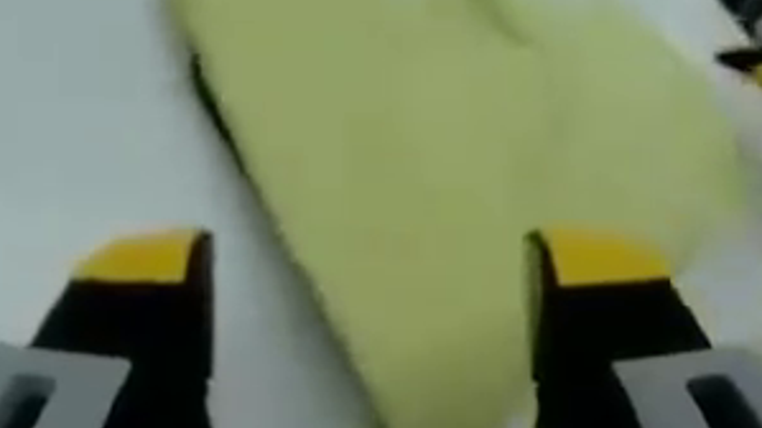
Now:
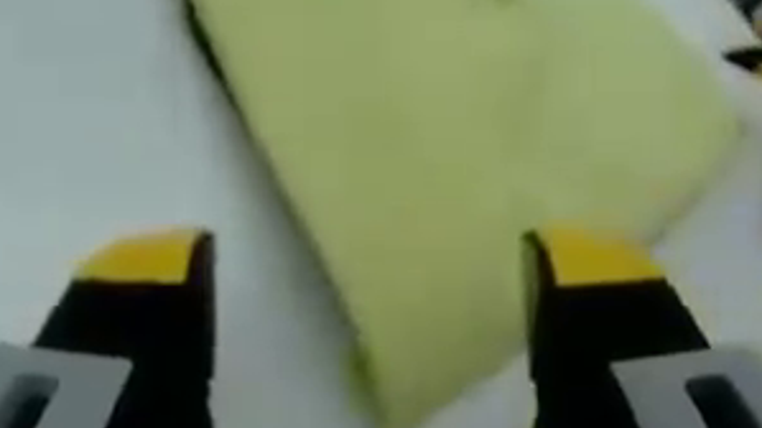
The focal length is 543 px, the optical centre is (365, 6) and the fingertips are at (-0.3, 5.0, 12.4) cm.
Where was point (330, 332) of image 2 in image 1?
[337, 384]
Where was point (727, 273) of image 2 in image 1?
[730, 296]
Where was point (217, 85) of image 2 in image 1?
[222, 141]
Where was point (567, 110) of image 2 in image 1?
[575, 148]
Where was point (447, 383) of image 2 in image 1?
out of view
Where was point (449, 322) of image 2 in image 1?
[456, 365]
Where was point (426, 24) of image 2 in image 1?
[436, 70]
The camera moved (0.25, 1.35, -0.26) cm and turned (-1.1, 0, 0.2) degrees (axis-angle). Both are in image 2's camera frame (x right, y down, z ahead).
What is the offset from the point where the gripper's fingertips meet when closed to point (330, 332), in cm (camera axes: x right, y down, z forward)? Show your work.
Match in image 1: (337, 384)
Lens distortion: too large to triangulate
Depth by eye ≈ 13.6 cm
Right of the camera ≈ -1.0 cm
Down from the camera ≈ 9.4 cm
Offset = (right, down, depth) - fingertips = (-1.0, 9.4, 13.6) - (-0.3, 5.0, 12.4) = (-0.7, 4.4, 1.2) cm
Between the fingers? no
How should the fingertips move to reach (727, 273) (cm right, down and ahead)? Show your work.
Match in image 1: (730, 296)
Lens distortion: too large to triangulate
Depth by eye ≈ 22.9 cm
Right of the camera ≈ 20.6 cm
Down from the camera ≈ 15.2 cm
Offset = (right, down, depth) - fingertips = (20.6, 15.2, 22.9) - (-0.3, 5.0, 12.4) = (20.9, 10.2, 10.5) cm
Between the fingers? no
